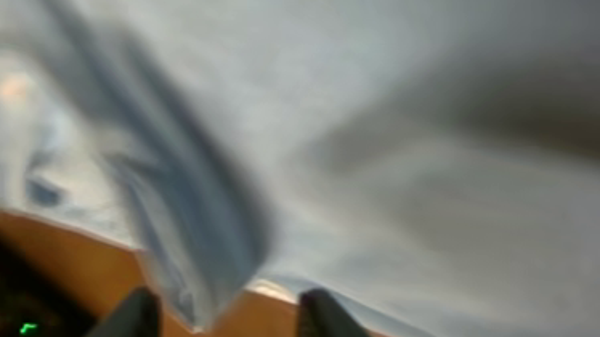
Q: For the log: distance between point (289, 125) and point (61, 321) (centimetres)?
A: 30.4 centimetres.
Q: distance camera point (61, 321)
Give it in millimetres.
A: 368 millimetres.
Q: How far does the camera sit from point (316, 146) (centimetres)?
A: 14.8 centimetres.
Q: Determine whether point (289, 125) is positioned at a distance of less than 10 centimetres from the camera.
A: No.
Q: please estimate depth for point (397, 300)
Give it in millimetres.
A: 175 millimetres.
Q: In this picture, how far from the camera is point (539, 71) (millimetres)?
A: 111 millimetres.
